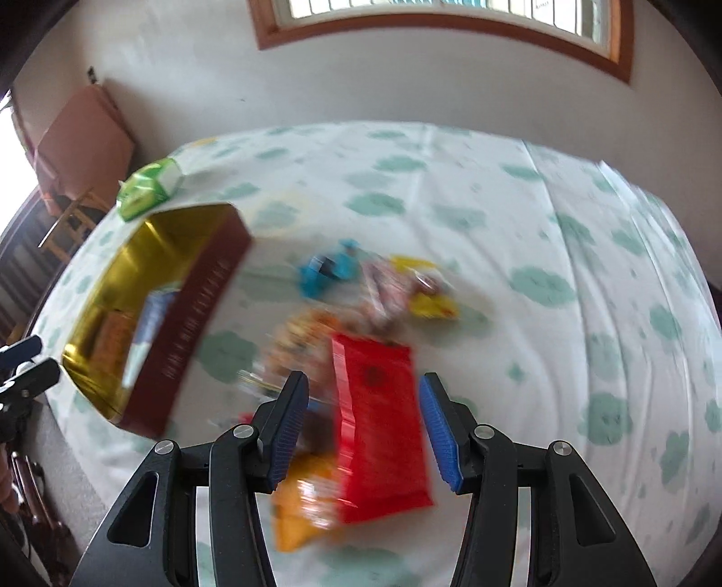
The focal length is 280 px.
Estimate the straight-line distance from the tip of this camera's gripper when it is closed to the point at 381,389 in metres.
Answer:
0.03

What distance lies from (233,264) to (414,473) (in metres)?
0.24

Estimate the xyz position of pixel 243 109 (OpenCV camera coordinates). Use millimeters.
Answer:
(-616, -1019, 1083)

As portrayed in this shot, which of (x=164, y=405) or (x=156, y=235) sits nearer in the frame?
(x=164, y=405)

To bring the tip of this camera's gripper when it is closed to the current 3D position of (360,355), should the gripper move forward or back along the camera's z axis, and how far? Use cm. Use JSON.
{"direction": "forward", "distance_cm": 2.8}

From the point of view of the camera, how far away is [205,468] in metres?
0.06

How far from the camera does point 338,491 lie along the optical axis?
11.7cm

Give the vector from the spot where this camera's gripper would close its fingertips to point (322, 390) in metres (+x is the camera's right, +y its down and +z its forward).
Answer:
(-0.023, 0.011, 0.020)

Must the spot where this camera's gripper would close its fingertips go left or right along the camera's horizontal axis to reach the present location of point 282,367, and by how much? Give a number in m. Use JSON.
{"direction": "left", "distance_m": 0.047}

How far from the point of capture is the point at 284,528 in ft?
0.39

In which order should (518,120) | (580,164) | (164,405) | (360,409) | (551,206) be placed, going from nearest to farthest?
(360,409) < (164,405) < (551,206) < (580,164) < (518,120)

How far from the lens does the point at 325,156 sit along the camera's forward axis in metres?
0.38

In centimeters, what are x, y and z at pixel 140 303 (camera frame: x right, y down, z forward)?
(-27.2, -0.3, 26.1)

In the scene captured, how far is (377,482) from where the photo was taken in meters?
0.12

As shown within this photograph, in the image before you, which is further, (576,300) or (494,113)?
(494,113)

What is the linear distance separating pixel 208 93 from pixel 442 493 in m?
1.79

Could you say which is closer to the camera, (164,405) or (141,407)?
(141,407)

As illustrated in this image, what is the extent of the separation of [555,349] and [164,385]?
311 mm

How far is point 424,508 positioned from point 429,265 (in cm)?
18.3

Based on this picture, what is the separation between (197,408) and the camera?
185mm

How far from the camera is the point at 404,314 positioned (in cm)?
18.3

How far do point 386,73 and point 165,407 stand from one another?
1.20 meters

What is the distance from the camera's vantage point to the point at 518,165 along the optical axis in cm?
32.3

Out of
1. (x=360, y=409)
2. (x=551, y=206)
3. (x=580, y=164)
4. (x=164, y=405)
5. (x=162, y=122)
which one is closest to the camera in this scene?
(x=360, y=409)

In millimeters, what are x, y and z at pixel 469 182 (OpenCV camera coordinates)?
(132, -152, 302)

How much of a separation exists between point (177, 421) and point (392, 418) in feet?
0.58

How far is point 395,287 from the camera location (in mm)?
189
